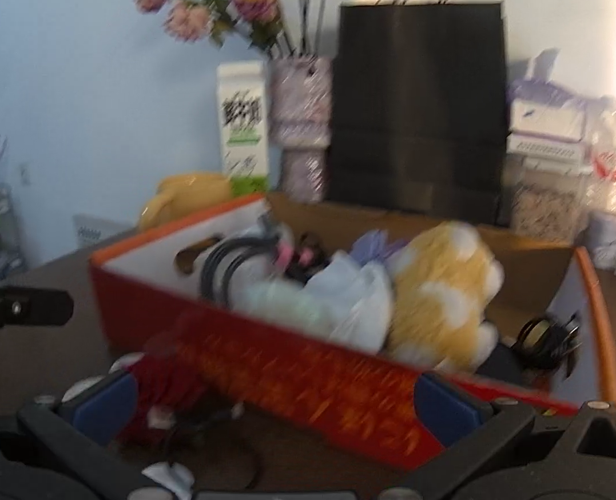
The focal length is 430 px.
### Find the distance between point column 185, row 414 and the camera.
[1] 12 cm
[2] 34 cm
[3] 21 cm
3

### Camera distance of point column 80, row 39?
[1] 65 cm
[2] 102 cm
2

### Guess how far point column 19, row 446 is from the lens.
[1] 7 cm
[2] 14 cm
[3] 1 cm
[4] 3 cm
1

### From this vantage point, how far off is point column 99, row 107?
[1] 59 cm
[2] 106 cm
[3] 33 cm
2

### Is it more than 30 cm from the camera to point column 388, row 182?
[1] Yes
[2] No
1

### Checking: how far is point column 253, row 78 from my camera right now?
[1] 36 cm
[2] 64 cm
[3] 20 cm
2

